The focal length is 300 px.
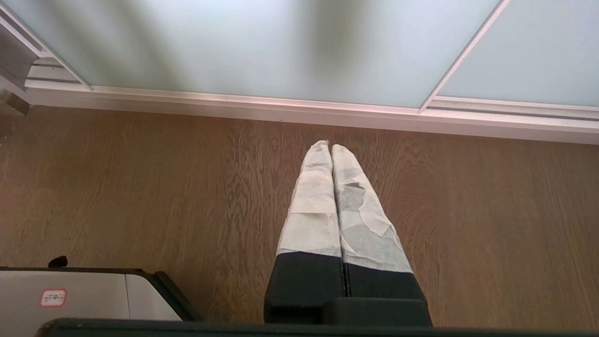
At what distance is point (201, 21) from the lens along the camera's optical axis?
52.8 cm

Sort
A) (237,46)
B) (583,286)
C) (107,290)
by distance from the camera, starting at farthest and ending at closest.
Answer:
(583,286) > (237,46) > (107,290)

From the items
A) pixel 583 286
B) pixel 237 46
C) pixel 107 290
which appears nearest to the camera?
pixel 107 290

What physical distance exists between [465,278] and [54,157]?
3.471 feet

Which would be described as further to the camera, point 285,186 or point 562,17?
point 285,186

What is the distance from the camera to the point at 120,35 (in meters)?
0.568

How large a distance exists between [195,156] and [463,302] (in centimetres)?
73.9

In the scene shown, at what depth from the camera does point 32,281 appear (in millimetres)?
422

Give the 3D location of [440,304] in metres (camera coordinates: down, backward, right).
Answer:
(0.313, -0.697, 0.320)

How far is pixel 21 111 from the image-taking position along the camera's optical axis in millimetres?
778

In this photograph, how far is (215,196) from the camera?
74.6cm

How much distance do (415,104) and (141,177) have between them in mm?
702

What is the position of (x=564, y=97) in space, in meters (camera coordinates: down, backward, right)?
(-0.165, -0.689, 0.601)

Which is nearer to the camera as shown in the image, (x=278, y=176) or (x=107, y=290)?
(x=107, y=290)

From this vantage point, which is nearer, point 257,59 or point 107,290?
point 107,290

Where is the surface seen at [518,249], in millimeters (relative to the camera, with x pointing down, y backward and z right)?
(203, -755, 543)

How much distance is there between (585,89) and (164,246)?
1.009 meters

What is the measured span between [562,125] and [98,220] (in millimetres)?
1185

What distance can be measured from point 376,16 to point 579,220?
77.8cm

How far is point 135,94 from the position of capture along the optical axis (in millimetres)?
748

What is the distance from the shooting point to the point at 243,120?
0.819 m

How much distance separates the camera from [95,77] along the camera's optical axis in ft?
2.301

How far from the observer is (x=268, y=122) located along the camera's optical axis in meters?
0.820
